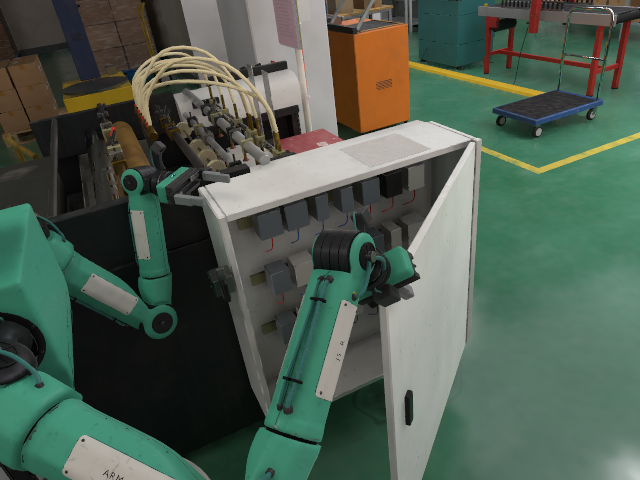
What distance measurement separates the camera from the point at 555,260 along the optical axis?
2.519 metres

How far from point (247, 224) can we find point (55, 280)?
56.6cm

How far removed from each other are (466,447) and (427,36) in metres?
5.824

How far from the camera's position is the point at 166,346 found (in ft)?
4.972

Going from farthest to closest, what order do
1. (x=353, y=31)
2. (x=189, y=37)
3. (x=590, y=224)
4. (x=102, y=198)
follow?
1. (x=189, y=37)
2. (x=353, y=31)
3. (x=590, y=224)
4. (x=102, y=198)

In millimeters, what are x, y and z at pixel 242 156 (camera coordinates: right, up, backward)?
(-349, 376, -2197)

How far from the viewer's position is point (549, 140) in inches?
151.87

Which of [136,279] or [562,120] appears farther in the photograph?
[562,120]

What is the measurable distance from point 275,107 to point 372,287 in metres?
1.930

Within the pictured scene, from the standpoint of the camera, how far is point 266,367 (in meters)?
1.696

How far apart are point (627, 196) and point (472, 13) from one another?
12.204 ft

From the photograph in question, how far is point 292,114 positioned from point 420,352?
174.0cm

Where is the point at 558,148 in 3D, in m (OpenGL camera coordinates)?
(1.810, 0.694, -3.707)

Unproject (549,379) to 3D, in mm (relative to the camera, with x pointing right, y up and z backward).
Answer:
(884, -537, -1881)

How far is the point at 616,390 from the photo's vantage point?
1.803 meters

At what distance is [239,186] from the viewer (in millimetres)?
1308

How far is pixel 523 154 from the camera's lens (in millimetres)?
3688

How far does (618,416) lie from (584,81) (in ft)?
14.397

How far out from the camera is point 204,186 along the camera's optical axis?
4.459 ft

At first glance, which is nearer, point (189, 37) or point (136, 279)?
point (136, 279)

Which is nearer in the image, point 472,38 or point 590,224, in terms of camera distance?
point 590,224

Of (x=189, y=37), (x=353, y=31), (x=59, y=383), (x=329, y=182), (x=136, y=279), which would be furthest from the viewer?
(x=189, y=37)

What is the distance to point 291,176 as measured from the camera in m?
1.325
